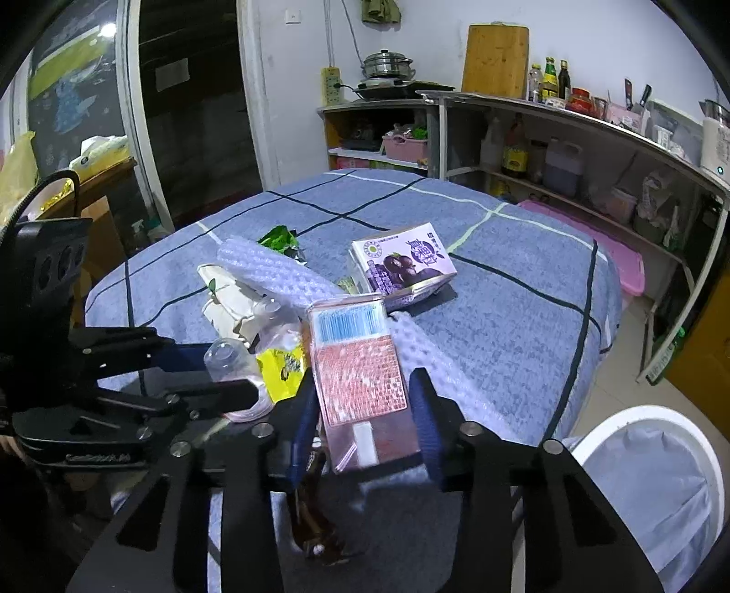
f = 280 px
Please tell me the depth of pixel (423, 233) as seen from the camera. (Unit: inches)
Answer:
8.4
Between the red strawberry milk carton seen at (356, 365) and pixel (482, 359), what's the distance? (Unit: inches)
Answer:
4.1
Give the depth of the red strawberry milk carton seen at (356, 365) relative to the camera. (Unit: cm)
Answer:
11.4
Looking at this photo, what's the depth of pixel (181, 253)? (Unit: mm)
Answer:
349
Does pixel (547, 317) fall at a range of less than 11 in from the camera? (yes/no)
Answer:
Yes
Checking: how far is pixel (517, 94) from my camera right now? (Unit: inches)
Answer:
30.7
